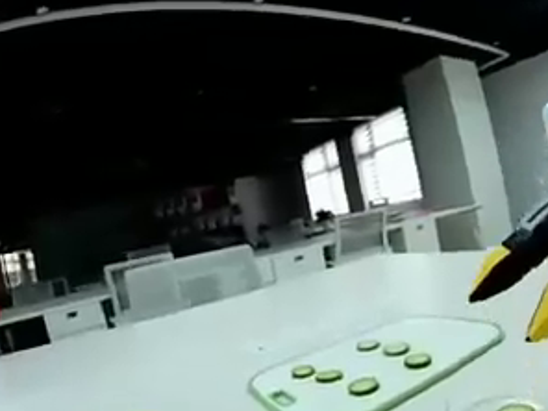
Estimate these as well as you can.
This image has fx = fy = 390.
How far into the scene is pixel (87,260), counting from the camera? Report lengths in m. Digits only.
3.771
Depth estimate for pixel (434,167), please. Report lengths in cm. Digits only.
445.1
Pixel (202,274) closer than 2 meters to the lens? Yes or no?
Yes
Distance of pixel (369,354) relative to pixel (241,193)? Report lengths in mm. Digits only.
4258
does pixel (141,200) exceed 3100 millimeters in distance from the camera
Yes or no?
Yes
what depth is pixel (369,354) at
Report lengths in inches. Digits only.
17.7
